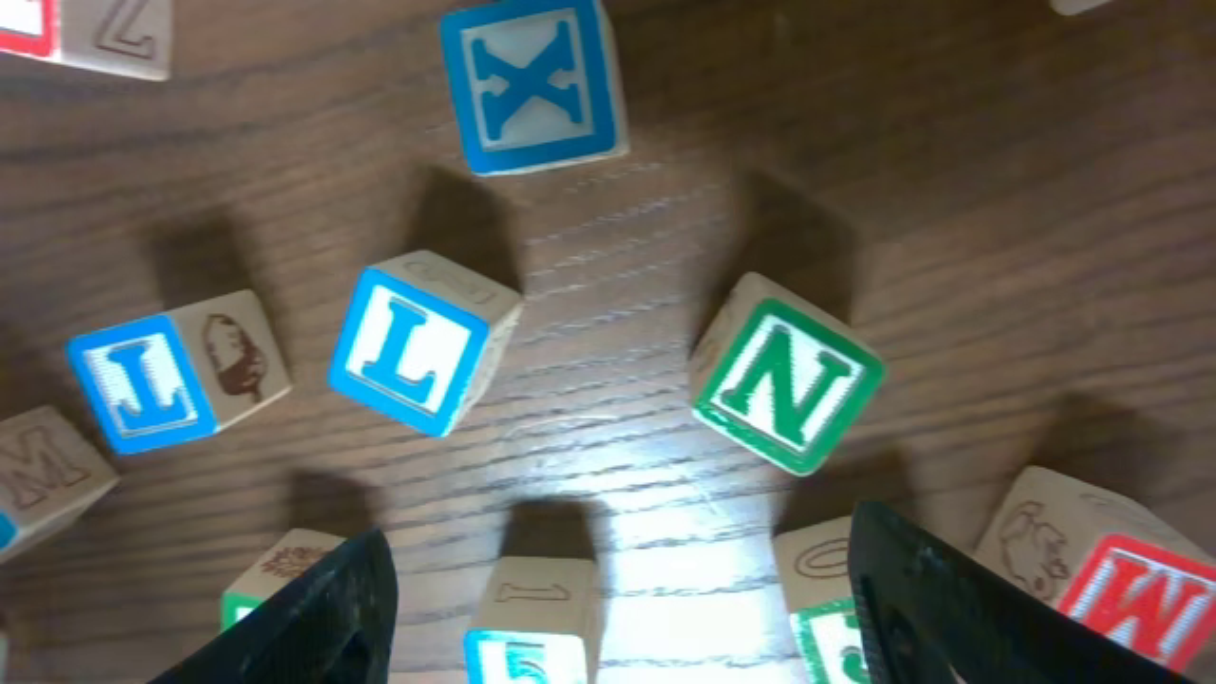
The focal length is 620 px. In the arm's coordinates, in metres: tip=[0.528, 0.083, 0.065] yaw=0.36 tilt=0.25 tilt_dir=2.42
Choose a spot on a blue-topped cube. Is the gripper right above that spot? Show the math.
Blue-topped cube: pixel (529, 50)
Where the gripper would land: (634, 416)
Offset right in the picture ≈ -0.019 m
Offset up in the picture ≈ 0.083 m
Picture right, in the arm's axes = (cos(yaw), sin(yaw)) = (cos(0.36), sin(0.36)) = (0.936, 0.352)
Picture up, in the arm's axes = (-sin(yaw), cos(yaw)) = (-0.352, 0.936)
Move = offset right × picture right + offset up × picture up = -0.019 × (0.936, 0.352) + 0.083 × (-0.352, 0.936) = (-0.047, 0.071) m
New position = tip + move = (0.528, 0.083) + (-0.047, 0.071) = (0.481, 0.154) m
Length of the move = √((-0.047)² + 0.071²) = 0.085 m
Lined up (within 0.02 m)? 0.085 ≥ 0.02, so no
